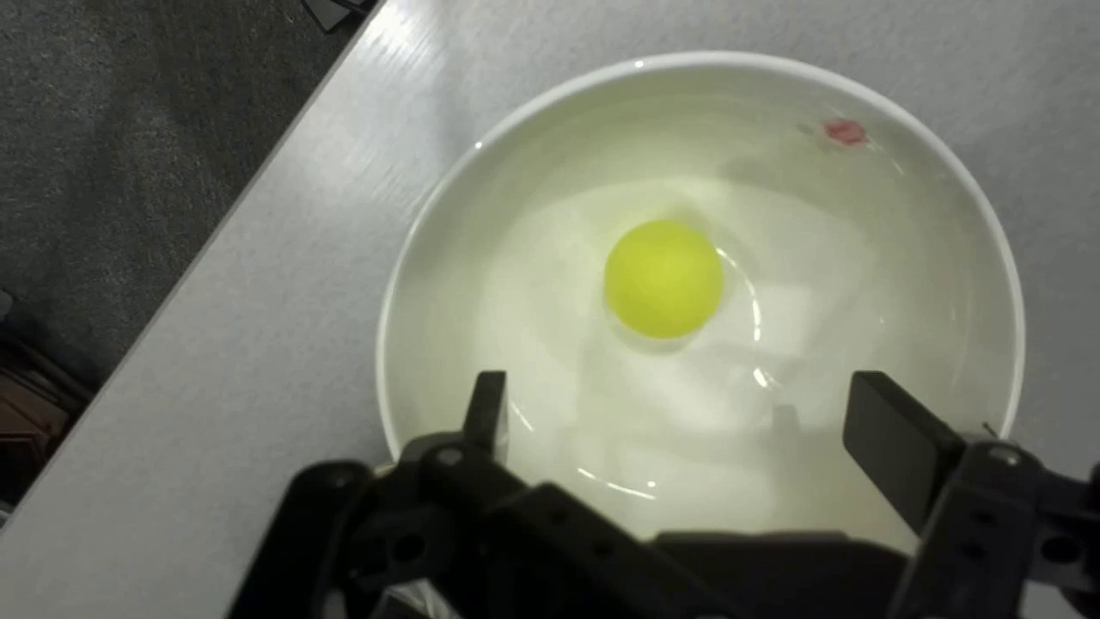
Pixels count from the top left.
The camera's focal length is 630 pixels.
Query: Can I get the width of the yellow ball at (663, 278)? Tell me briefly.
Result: The yellow ball at (663, 278): about 3.9 centimeters.
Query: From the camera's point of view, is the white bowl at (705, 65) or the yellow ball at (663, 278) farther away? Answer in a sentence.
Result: My answer is the yellow ball.
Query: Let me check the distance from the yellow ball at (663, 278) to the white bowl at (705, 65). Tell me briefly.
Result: Just about 6.9 centimeters.
